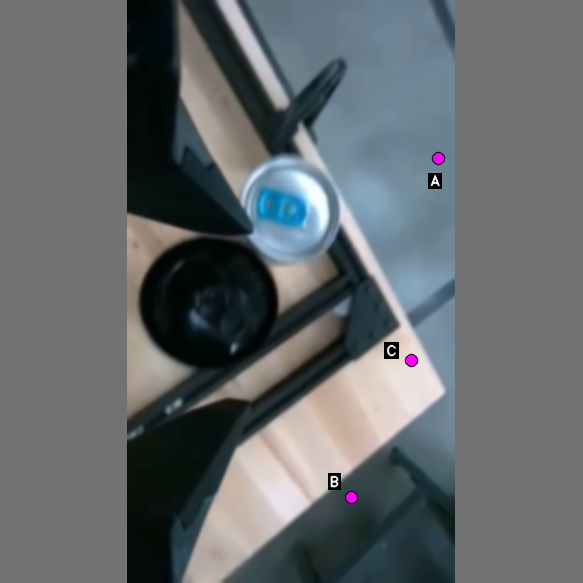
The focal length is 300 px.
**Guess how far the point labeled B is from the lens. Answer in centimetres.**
around 118.6 cm

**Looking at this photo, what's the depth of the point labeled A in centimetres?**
around 130.1 cm

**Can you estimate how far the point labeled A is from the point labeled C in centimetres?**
around 129.9 cm

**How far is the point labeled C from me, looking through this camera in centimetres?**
around 33.1 cm

